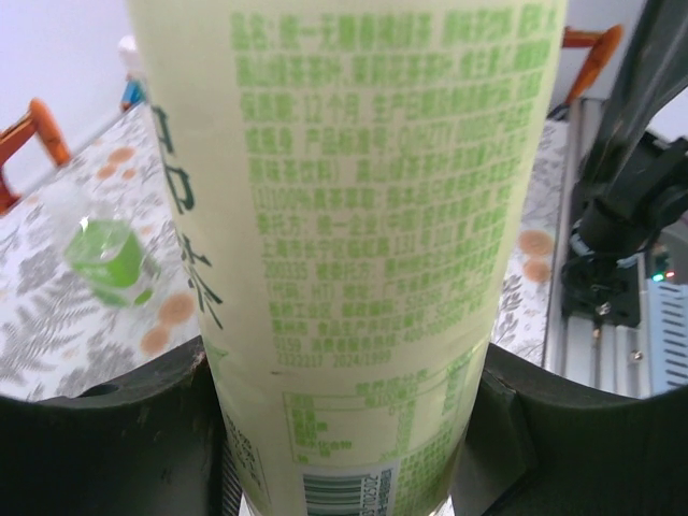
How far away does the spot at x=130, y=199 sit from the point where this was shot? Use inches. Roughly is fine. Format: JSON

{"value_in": 23}

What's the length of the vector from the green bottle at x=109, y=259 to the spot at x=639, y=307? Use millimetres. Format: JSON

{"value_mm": 512}

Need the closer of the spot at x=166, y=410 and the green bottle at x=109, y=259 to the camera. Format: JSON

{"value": "spot at x=166, y=410"}

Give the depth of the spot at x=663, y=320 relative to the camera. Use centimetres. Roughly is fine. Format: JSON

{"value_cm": 41}

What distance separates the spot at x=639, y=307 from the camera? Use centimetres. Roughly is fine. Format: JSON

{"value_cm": 41}

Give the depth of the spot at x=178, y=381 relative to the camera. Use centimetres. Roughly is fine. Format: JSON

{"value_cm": 8}

